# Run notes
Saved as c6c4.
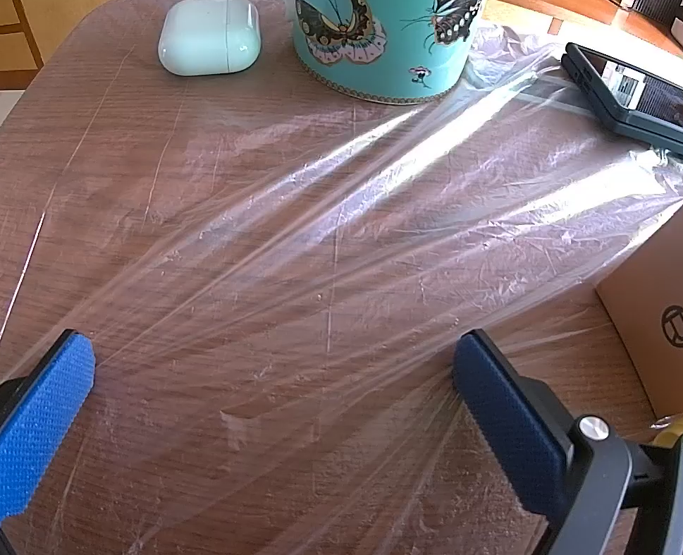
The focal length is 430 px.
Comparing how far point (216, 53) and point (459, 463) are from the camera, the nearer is point (459, 463).
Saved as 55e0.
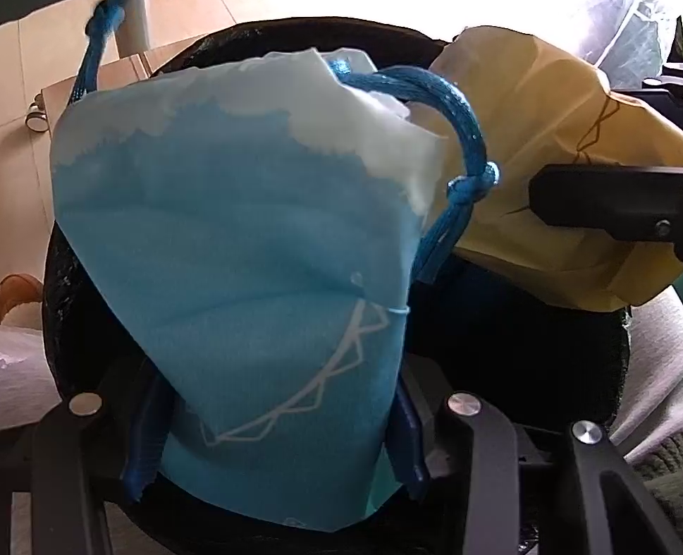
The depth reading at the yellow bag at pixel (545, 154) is 11 cm.
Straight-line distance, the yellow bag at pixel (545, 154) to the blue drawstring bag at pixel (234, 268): 10 cm.
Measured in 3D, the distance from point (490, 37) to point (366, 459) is 15 cm.
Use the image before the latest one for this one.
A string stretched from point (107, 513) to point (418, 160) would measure 15 cm.
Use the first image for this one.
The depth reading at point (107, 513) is 9 cm.
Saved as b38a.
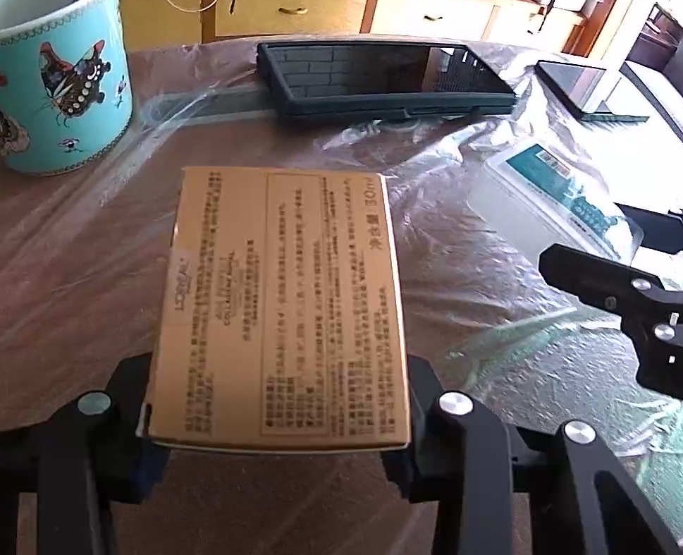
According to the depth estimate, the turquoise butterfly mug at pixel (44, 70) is 12 cm from the camera.
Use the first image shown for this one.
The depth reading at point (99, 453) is 9 cm.
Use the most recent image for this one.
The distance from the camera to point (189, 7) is 88 cm.
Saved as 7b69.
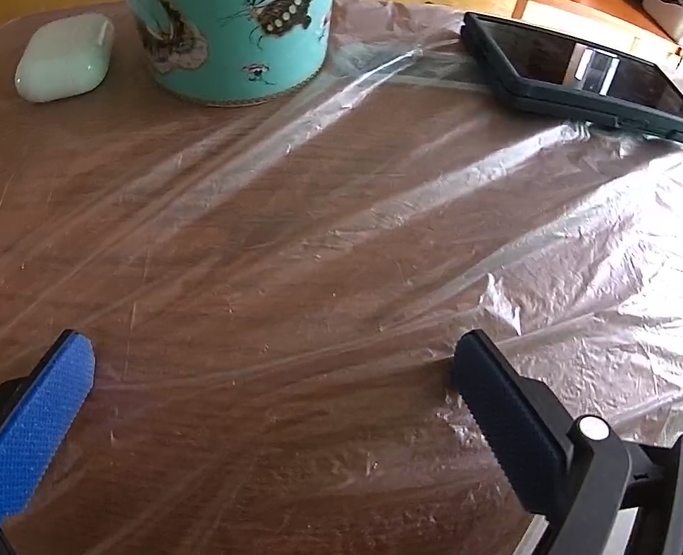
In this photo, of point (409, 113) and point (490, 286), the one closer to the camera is point (490, 286).
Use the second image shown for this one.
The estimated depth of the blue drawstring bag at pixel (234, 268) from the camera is 7 cm.
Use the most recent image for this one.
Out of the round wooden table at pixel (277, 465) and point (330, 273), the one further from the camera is point (330, 273).
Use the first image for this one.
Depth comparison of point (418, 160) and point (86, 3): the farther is point (86, 3).
